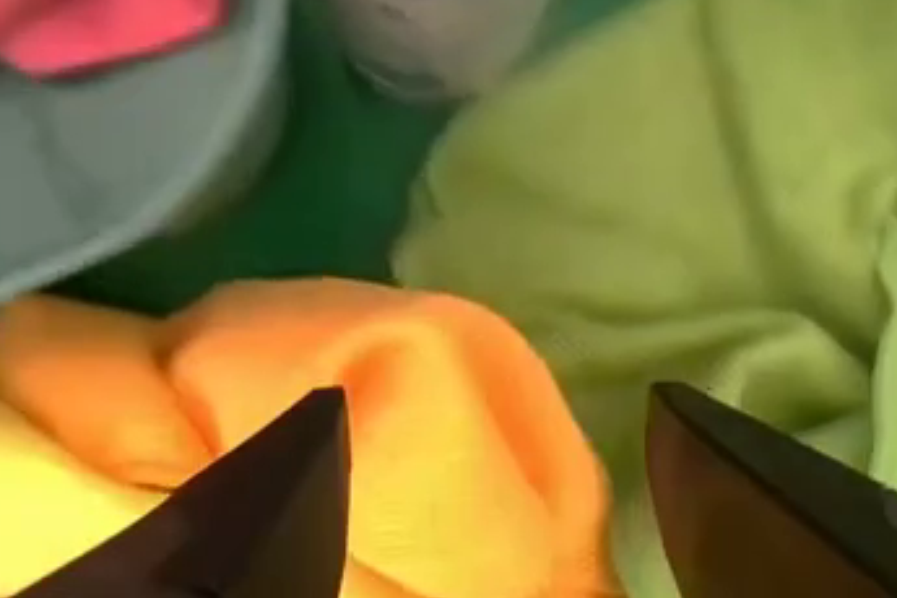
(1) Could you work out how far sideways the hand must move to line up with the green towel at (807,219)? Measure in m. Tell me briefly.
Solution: Probably 0.103 metres right.
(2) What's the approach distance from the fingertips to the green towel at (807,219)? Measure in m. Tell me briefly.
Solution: 0.140 metres in the pointing direction.
